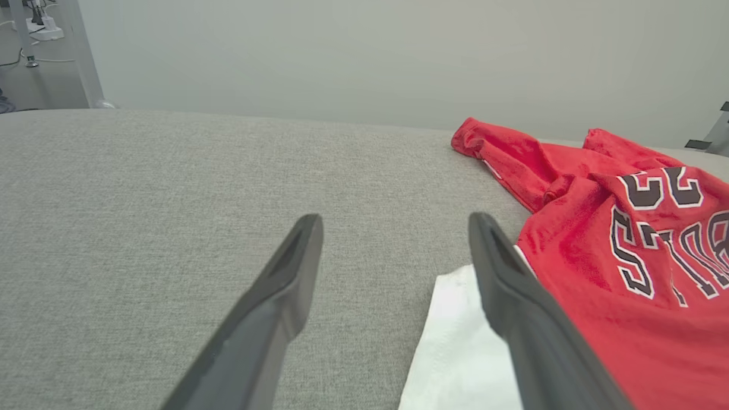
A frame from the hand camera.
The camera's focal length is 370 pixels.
Depth to the point at (36, 59), please.

1.306 metres

Determine whether the point at (667, 58) is positioned farther from the camera than the point at (723, 229).

Yes

how far the point at (100, 323) from the point at (723, 229)

0.456 metres

distance from camera to the point at (15, 152)?

0.307 metres

Of the point at (135, 184) and the point at (100, 323), which has the smaller depth?

The point at (100, 323)

I want to know how far the point at (174, 312) is from the camera.

0.204 metres

How far is the point at (15, 152) located from the point at (36, 59)?

1.412 metres

